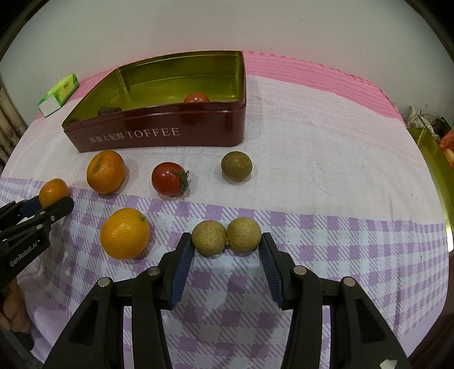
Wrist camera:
A person stands across from the camera looking straight at it. To that person, is the smooth bright orange mandarin at 124,233 on the right or left side of the single greenish-brown longan? Format: JSON
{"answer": "right"}

Turn the image upside down: which of the smooth bright orange mandarin at 124,233 or the dark blemish would now appear lower? Format: JSON
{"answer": "the dark blemish"}

If a robot mixed up left and right and fetched what it thought was the right one of the dark blemish and the single greenish-brown longan in this image, which would it bring, the single greenish-brown longan or the dark blemish? Format: JSON
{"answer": "the dark blemish"}

Sorting by position in the frame with the lowest in the image listed first, which of the single greenish-brown longan or the smooth bright orange mandarin at 124,233 comes first? Format: JSON
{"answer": "the smooth bright orange mandarin"}

To slide the smooth bright orange mandarin at 124,233 away from the centre of the photo, which side of it should you push on, right or left? Format: JSON
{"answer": "right"}

